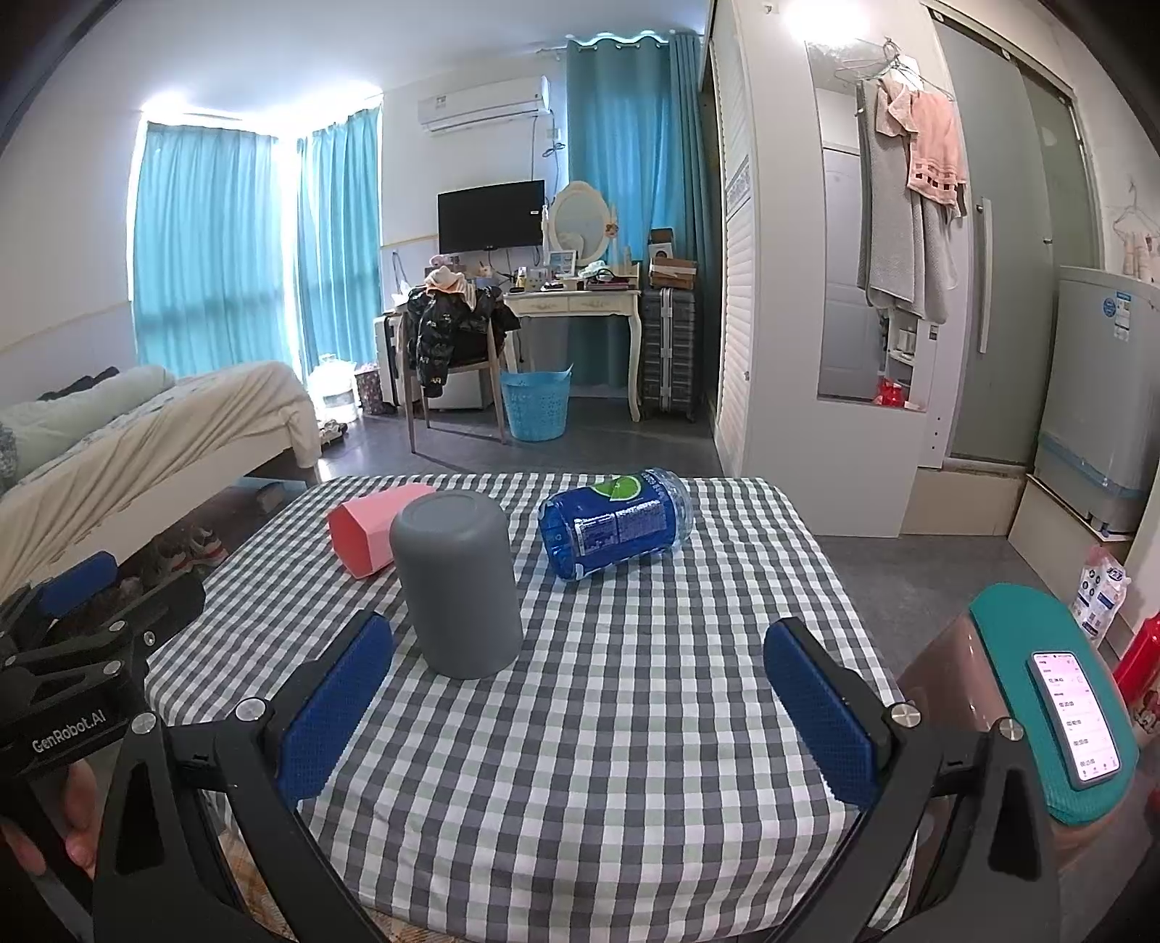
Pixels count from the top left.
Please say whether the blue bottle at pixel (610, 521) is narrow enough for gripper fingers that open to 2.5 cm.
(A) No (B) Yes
(A)
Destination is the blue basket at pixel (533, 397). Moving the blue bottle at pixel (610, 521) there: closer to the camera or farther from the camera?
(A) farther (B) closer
(A)
